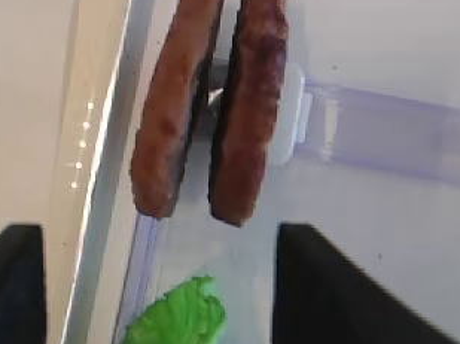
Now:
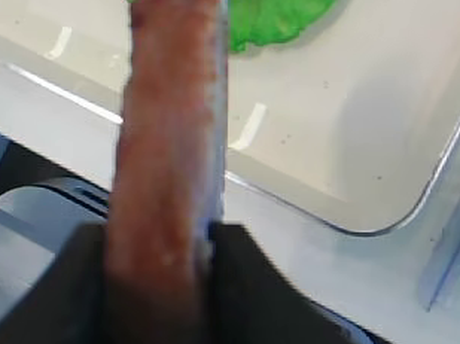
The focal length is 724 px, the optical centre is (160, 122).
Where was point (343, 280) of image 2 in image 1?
out of view
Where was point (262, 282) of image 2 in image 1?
on the gripper
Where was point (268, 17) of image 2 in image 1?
out of view
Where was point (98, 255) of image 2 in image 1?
on the gripper
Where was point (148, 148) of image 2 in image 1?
moved
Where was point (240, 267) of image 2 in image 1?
on the gripper
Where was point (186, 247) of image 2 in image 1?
moved
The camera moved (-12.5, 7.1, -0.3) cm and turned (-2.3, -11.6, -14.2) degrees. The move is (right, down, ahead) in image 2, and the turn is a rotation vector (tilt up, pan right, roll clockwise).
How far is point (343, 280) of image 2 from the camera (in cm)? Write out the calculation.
Same point in image 1: out of view, so can't triangulate
Estimated depth ≈ 34.6 cm
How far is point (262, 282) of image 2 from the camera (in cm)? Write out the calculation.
Same point in image 1: it moves with the camera, so can't triangulate
Estimated depth ≈ 9.7 cm
